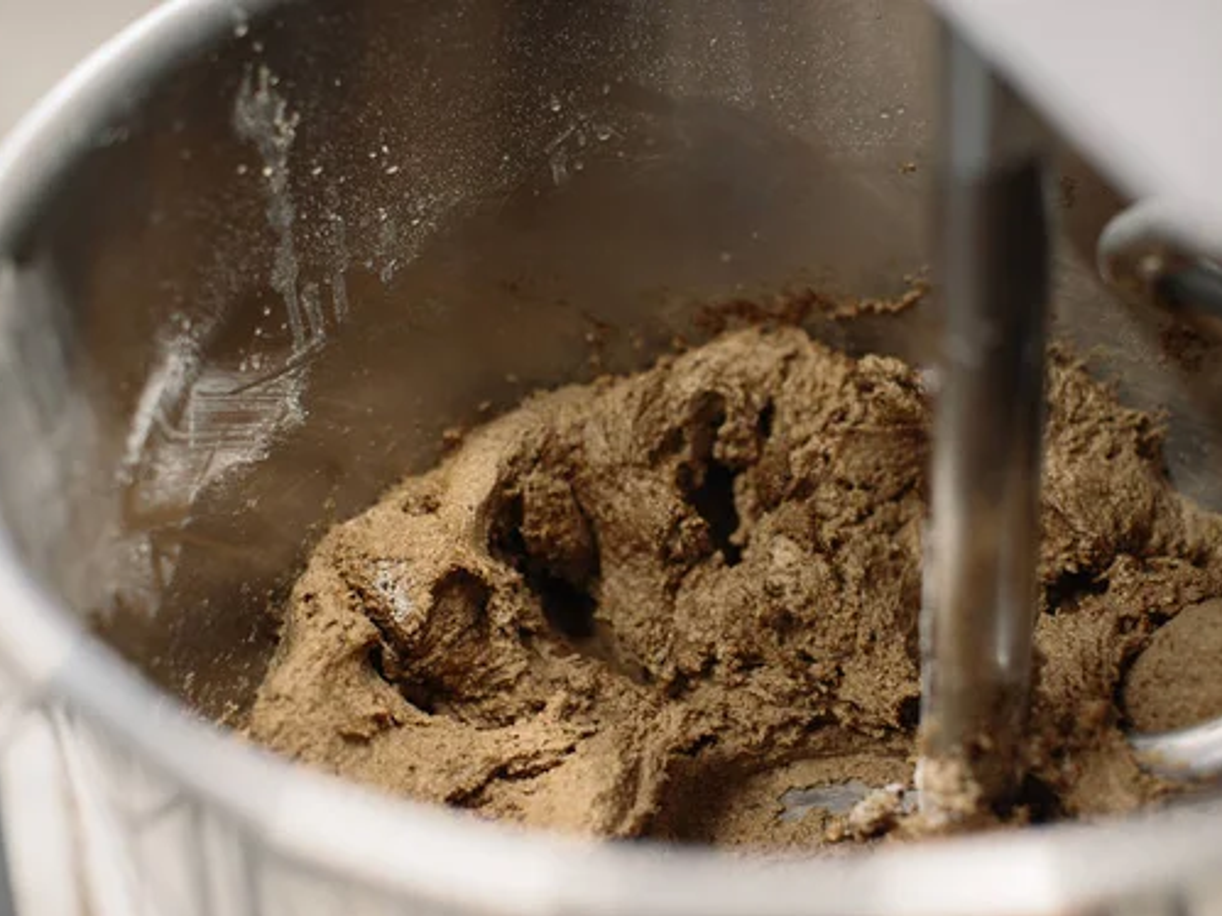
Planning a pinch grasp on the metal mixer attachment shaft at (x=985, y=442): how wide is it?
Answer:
0.6 inches.
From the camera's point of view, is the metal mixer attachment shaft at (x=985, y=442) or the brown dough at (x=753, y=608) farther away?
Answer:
The brown dough.
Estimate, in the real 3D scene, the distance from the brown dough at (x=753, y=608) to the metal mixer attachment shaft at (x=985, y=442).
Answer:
5.8 inches.
